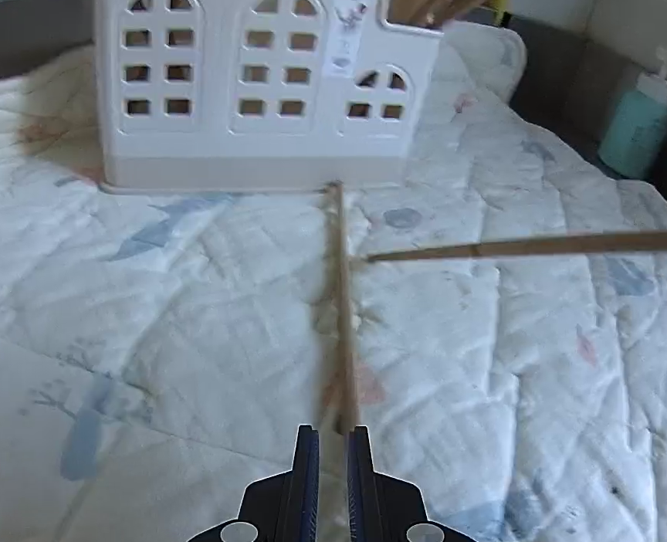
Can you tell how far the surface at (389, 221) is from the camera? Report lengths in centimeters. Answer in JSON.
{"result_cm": 27.1}

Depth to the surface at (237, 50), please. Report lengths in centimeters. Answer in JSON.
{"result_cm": 21.9}

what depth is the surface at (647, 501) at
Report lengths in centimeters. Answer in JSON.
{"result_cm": 15.2}

